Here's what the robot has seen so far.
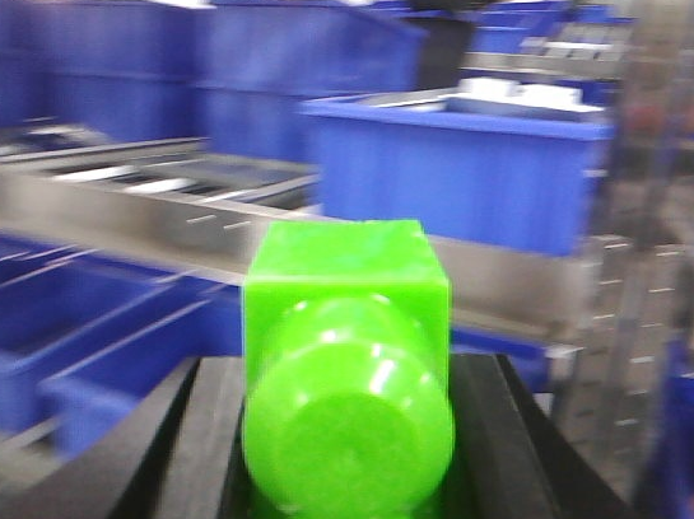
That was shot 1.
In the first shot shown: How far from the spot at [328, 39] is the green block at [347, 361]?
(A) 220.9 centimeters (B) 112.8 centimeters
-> B
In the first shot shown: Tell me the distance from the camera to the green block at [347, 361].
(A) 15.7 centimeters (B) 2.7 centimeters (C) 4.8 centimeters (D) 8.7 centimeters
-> D
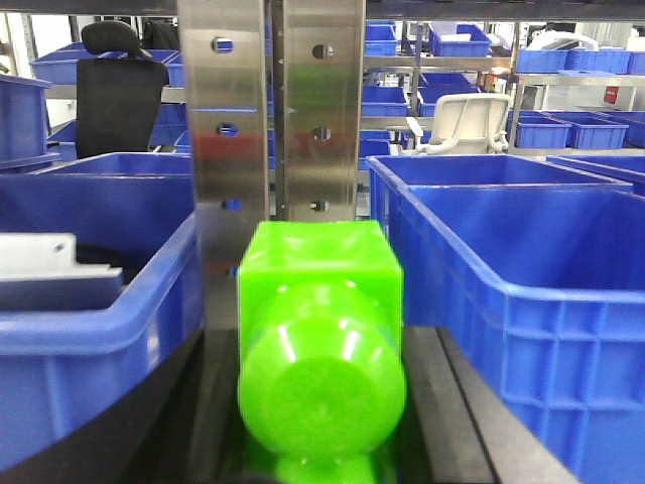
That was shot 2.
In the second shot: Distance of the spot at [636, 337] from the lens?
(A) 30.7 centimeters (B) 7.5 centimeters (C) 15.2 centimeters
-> A
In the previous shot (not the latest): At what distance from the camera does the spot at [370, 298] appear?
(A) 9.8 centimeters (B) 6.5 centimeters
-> A
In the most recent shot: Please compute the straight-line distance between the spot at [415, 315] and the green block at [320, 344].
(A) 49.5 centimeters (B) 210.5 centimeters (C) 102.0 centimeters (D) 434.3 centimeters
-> A
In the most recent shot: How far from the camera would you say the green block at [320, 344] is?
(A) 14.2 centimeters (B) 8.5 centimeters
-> B
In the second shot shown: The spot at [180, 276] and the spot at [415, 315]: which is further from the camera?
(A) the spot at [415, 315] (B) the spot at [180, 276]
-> A
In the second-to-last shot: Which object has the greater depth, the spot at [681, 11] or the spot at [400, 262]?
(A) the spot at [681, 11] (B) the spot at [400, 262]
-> A
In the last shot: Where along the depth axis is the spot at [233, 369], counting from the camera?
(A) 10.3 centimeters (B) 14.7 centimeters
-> A
